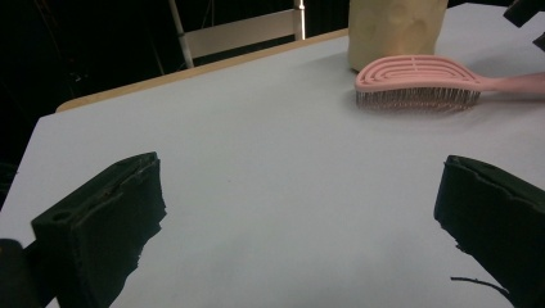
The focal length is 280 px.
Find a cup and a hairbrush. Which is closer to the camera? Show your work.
Cup: at (393, 26), depth ≈ 28.5 cm
Hairbrush: at (415, 81), depth ≈ 25.8 cm
Compare the depths: 25.8 < 28.5
Closer to the camera: hairbrush
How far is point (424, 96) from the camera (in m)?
0.276
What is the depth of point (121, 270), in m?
0.070
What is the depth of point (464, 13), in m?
0.533
